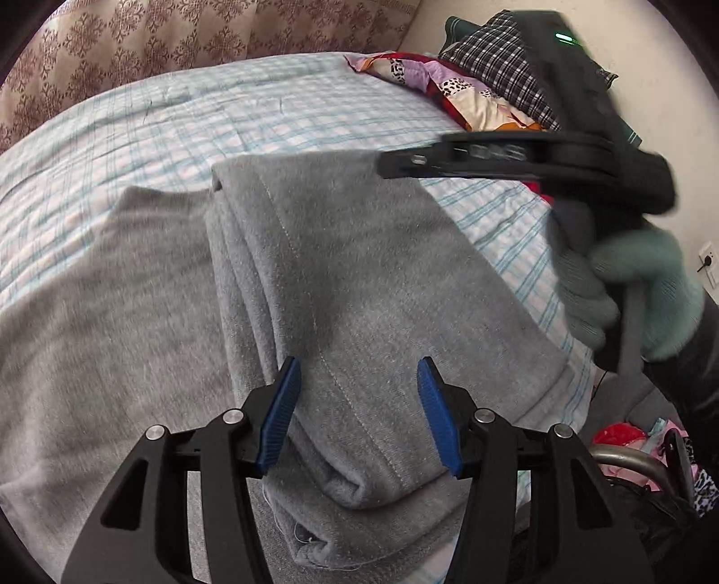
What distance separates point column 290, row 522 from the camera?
0.091 m
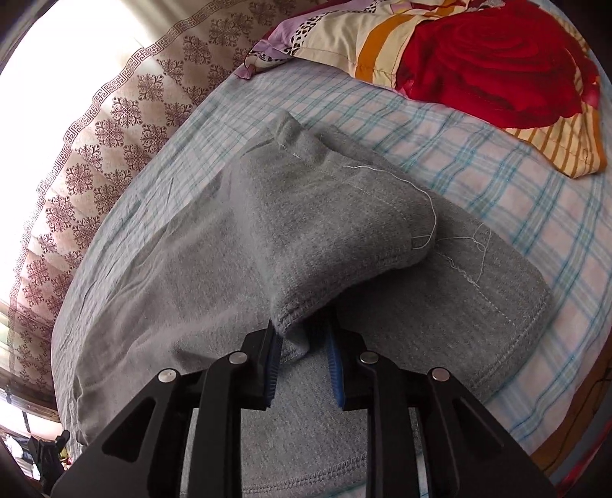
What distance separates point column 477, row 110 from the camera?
0.125 m
